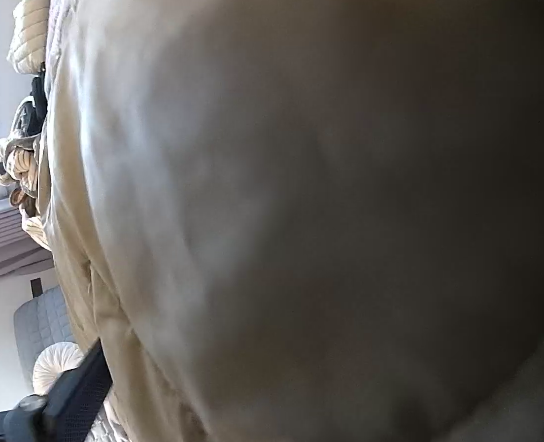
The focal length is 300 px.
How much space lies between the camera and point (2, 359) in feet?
3.653

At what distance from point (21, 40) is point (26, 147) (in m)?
0.367

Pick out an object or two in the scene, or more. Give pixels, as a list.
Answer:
- padded garment (353, 219)

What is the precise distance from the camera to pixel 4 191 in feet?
4.353

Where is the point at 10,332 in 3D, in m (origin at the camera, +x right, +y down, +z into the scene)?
(-1.604, 0.647, 1.266)

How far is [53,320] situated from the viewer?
4.156 feet

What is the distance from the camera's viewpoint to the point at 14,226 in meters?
1.416

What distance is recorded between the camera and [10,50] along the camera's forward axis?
56.8 centimetres

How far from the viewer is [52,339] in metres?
1.180

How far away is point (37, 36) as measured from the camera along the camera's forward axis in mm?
537

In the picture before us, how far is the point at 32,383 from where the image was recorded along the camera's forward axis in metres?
0.990

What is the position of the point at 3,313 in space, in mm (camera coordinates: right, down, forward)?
(-1734, 553, 1335)
